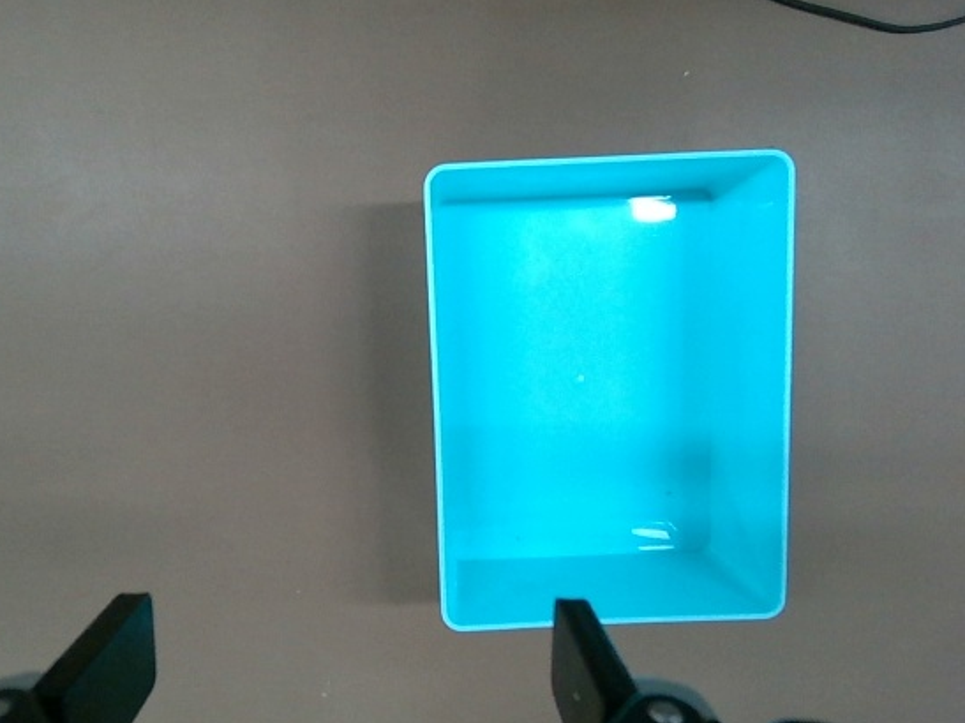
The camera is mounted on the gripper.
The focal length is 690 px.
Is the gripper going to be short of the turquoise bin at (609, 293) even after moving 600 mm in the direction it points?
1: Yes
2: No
2
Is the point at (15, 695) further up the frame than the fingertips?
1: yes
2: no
2
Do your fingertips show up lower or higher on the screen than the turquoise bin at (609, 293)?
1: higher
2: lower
2
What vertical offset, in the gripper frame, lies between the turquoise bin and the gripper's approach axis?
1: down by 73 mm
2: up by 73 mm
2
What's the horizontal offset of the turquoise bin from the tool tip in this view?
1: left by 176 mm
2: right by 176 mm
2
